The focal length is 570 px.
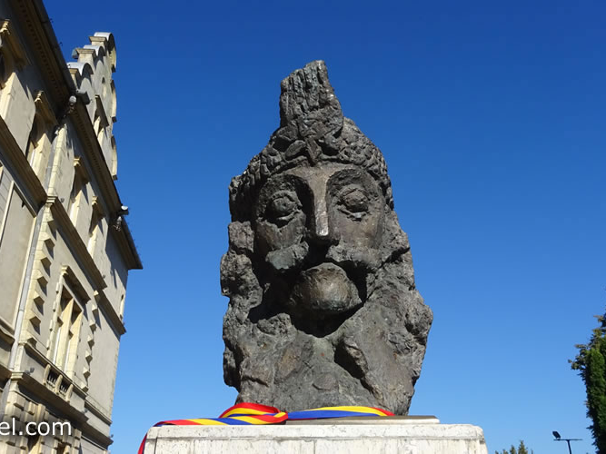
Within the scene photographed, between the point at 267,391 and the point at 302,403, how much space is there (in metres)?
0.37

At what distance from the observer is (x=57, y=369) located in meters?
14.6

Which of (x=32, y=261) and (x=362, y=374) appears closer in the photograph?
(x=362, y=374)

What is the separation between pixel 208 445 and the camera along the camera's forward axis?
3710 mm

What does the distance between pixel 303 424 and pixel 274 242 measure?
7.43 feet

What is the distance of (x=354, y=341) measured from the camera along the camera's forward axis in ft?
17.8

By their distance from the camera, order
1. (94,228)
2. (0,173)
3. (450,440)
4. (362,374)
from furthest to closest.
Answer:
(94,228) → (0,173) → (362,374) → (450,440)

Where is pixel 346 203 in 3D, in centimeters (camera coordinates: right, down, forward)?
(45, -24, 587)

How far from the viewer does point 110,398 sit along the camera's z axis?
22731mm

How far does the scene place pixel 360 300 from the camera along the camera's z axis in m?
5.77

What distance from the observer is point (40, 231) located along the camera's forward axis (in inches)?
537

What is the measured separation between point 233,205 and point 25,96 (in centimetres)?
866

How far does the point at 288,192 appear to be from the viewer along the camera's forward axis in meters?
5.91

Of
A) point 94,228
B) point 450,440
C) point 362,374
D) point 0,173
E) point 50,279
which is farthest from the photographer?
point 94,228

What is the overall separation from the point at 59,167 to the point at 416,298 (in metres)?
11.7

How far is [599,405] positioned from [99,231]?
55.8 ft

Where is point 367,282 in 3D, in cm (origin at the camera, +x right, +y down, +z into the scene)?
(66, 58, 588)

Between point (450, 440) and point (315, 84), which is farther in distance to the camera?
point (315, 84)

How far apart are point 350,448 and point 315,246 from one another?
2.33 meters

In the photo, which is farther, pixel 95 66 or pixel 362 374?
pixel 95 66

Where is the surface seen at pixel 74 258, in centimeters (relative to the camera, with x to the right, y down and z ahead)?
(-674, 93, 1670)

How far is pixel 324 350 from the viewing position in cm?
557

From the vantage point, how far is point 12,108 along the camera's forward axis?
39.2 feet
